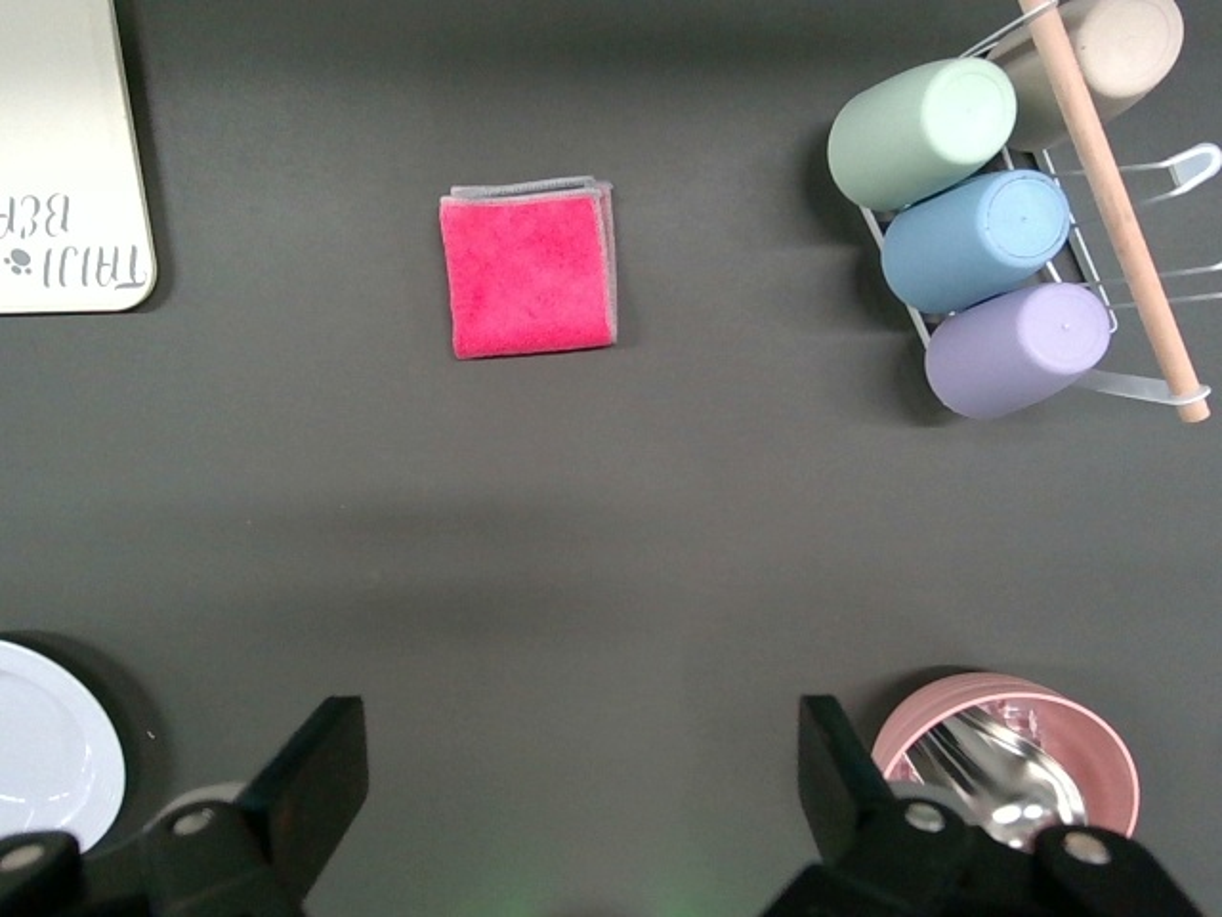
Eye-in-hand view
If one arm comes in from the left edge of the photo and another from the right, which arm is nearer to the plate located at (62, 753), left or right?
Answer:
left
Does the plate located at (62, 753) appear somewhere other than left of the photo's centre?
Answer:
no
